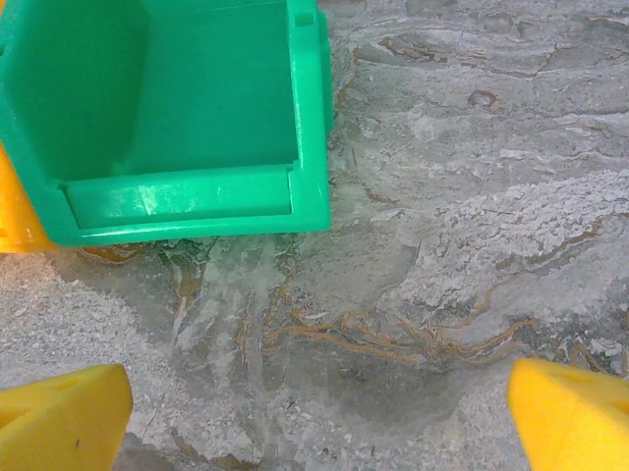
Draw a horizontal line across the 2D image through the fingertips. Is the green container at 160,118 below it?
no
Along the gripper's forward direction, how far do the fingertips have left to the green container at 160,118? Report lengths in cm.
15.9
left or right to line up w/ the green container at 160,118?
left
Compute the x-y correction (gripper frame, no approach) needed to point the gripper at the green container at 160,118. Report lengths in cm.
9.0 left / 3.9 up
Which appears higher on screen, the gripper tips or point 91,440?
the gripper tips
